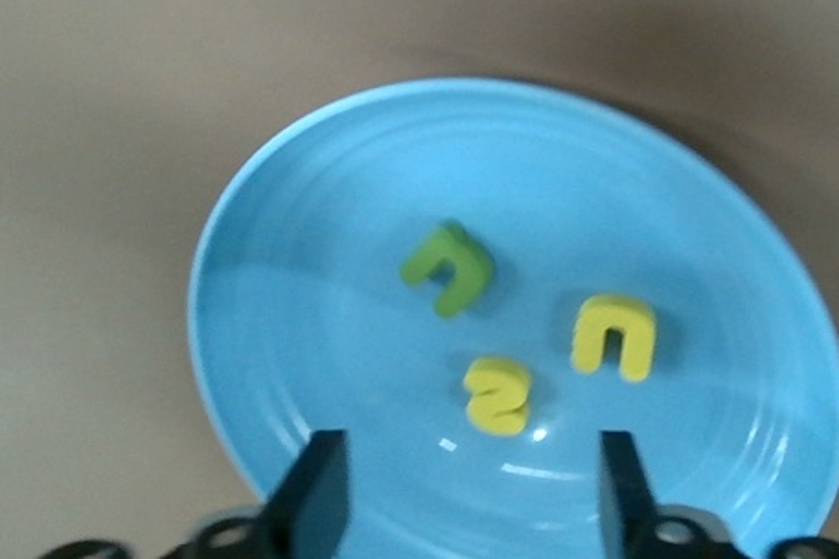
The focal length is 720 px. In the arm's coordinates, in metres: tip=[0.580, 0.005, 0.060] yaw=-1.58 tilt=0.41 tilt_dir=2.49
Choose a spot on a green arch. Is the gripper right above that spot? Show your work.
Green arch: pixel (449, 263)
Spot straight below the gripper: (531, 323)
Offset right in the image ≈ -0.024 m
Offset up in the image ≈ 0.019 m
Image right, in the arm's axes = (cos(yaw), sin(yaw)) = (cos(-1.58), sin(-1.58)) = (-0.009, -1.000)
Image up, in the arm's axes = (-sin(yaw), cos(yaw)) = (1.000, -0.009)
Move = offset right × image right + offset up × image up = -0.024 × (-0.009, -1.000) + 0.019 × (1.000, -0.009) = (0.019, 0.024) m
New position = tip + move = (0.580, 0.005) + (0.019, 0.024) = (0.599, 0.029) m
Distance to move = √(0.019² + 0.024²) = 0.031 m
Lined up (within 0.02 m)? 0.031 ≥ 0.02, so no
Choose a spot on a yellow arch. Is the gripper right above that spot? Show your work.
Yellow arch: pixel (617, 309)
Spot straight below the gripper: (531, 323)
Offset right in the image ≈ 0.026 m
Offset up in the image ≈ 0.011 m
Image right, in the arm's axes = (cos(yaw), sin(yaw)) = (cos(-1.58), sin(-1.58)) = (-0.009, -1.000)
Image up, in the arm's axes = (-sin(yaw), cos(yaw)) = (1.000, -0.009)
Move = offset right × image right + offset up × image up = 0.026 × (-0.009, -1.000) + 0.011 × (1.000, -0.009) = (0.011, -0.026) m
New position = tip + move = (0.580, 0.005) + (0.011, -0.026) = (0.591, -0.021) m
Distance to move = √(0.011² + (-0.026)²) = 0.028 m
Lined up (within 0.02 m)? 0.028 ≥ 0.02, so no
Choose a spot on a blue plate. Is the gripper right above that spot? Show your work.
Blue plate: pixel (291, 225)
Spot straight below the gripper: (531, 323)
Offset right in the image ≈ -0.072 m
Offset up in the image ≈ 0.029 m
Image right, in the arm's axes = (cos(yaw), sin(yaw)) = (cos(-1.58), sin(-1.58)) = (-0.009, -1.000)
Image up, in the arm's axes = (-sin(yaw), cos(yaw)) = (1.000, -0.009)
Move = offset right × image right + offset up × image up = -0.072 × (-0.009, -1.000) + 0.029 × (1.000, -0.009) = (0.030, 0.072) m
New position = tip + move = (0.580, 0.005) + (0.030, 0.072) = (0.610, 0.077) m
Distance to move = √(0.030² + 0.072²) = 0.078 m
Lined up (within 0.02 m)? 0.078 ≥ 0.02, so no
